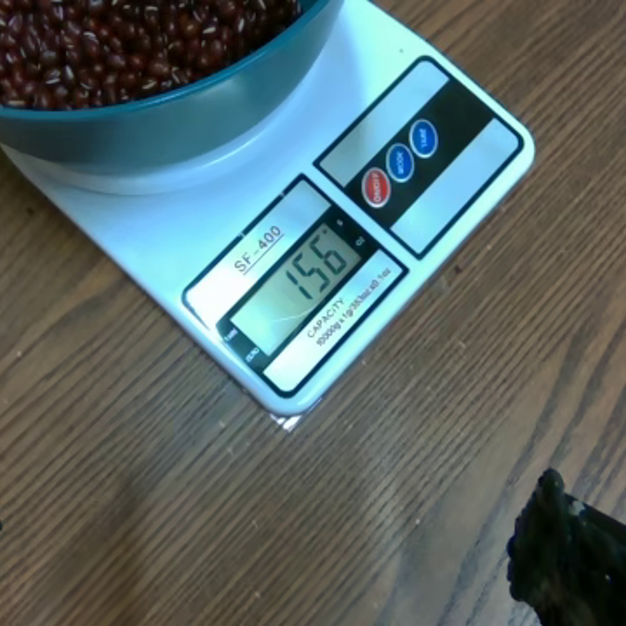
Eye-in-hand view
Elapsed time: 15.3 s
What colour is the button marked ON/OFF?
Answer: Red
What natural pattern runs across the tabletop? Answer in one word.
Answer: Woodgrain
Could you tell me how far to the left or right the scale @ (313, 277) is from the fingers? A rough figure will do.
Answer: 2 centimeters to the right.
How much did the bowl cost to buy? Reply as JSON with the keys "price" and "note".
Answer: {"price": null, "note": "The photo can't tell what the bowl cost."}
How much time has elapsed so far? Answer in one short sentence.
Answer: So far, 15.3 seconds have elapsed.
